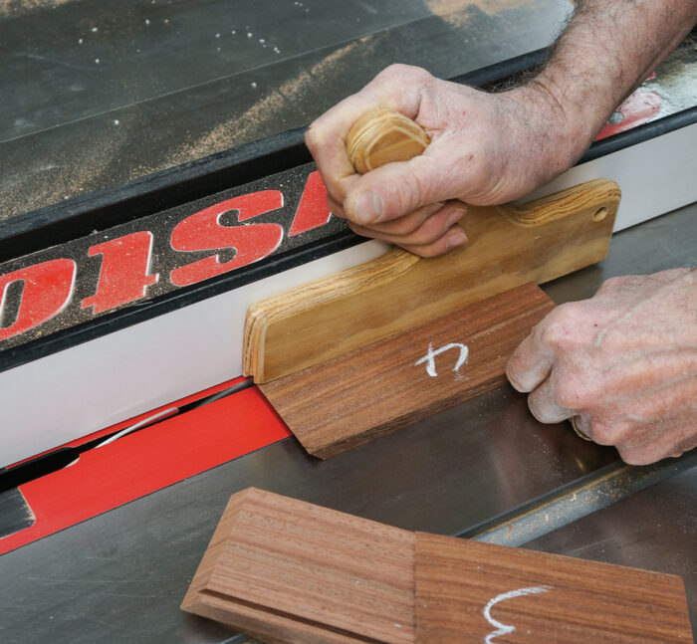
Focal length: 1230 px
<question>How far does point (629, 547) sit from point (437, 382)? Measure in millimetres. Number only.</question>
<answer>157</answer>
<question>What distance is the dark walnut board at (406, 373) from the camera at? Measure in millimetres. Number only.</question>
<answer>793</answer>
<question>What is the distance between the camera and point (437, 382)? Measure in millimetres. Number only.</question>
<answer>789</answer>
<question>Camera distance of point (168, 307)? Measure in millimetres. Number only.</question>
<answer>749</answer>
